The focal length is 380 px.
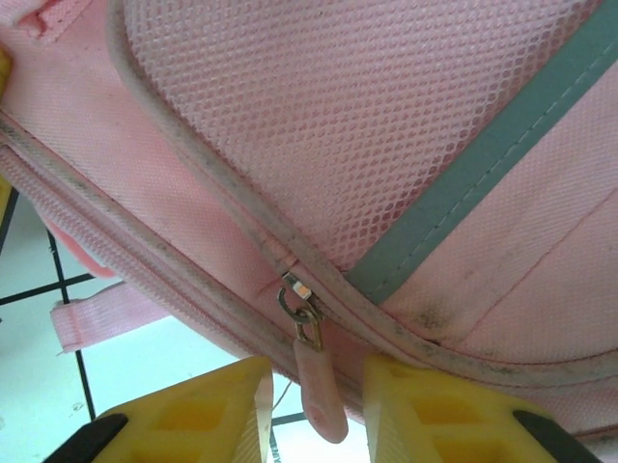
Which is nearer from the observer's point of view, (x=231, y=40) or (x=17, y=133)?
(x=231, y=40)

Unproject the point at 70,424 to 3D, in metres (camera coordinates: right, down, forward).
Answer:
(-0.136, 0.108, 0.215)

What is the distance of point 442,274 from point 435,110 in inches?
1.41

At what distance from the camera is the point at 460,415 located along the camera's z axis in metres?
0.068

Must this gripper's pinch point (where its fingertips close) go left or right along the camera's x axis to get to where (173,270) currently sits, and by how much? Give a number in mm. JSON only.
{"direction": "left", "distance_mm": 37}

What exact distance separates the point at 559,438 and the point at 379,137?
0.201 ft

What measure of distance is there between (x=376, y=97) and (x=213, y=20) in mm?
39

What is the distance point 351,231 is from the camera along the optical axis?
86mm

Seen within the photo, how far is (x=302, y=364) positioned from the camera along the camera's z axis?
0.092 metres

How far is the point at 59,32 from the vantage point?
101 mm

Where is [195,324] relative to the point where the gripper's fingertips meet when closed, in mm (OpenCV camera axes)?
(-32, -11, 8)

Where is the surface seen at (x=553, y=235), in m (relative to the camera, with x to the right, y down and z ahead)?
(0.054, 0.000, 0.084)

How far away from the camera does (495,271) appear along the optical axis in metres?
0.085

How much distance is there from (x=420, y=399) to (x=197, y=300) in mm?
59

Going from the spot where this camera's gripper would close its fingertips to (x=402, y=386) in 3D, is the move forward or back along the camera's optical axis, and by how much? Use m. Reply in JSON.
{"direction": "back", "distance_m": 0.021}

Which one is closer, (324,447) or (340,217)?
(340,217)

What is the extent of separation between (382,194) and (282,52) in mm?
37

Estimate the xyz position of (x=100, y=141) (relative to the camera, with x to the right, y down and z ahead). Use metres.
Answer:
(-0.055, -0.025, 0.101)

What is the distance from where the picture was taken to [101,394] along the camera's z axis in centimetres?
21.2

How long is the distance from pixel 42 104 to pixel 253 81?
2.57 inches

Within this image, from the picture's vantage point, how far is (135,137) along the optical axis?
0.322 ft

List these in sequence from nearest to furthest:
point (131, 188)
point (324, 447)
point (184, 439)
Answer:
point (184, 439) → point (131, 188) → point (324, 447)

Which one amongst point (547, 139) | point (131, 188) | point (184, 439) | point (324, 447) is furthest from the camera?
point (324, 447)

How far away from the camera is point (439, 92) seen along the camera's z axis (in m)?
0.080

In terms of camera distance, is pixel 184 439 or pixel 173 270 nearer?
pixel 184 439

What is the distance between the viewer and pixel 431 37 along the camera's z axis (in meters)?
0.078

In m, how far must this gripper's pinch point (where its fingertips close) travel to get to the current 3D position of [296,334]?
0.011
